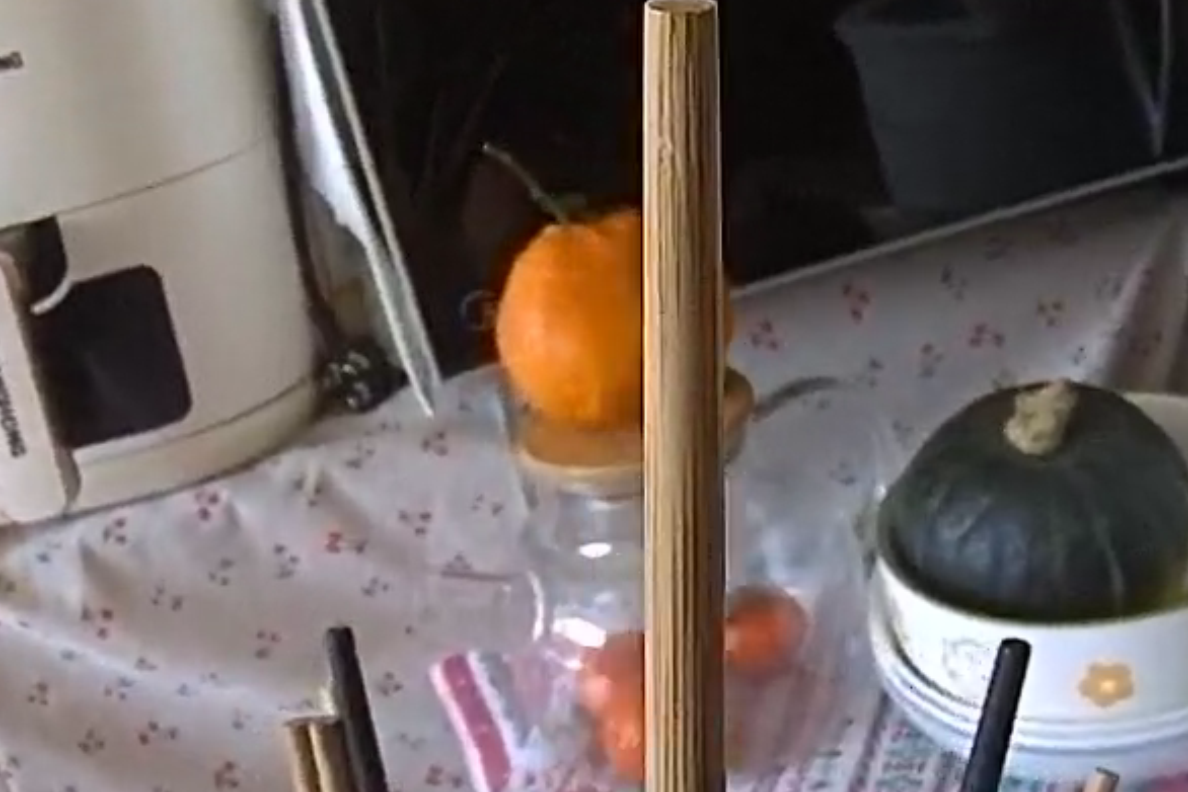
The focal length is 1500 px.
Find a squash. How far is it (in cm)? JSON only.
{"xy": [1047, 507], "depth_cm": 47.1}
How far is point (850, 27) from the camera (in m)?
0.615
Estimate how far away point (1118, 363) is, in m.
0.720
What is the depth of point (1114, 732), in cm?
45.5
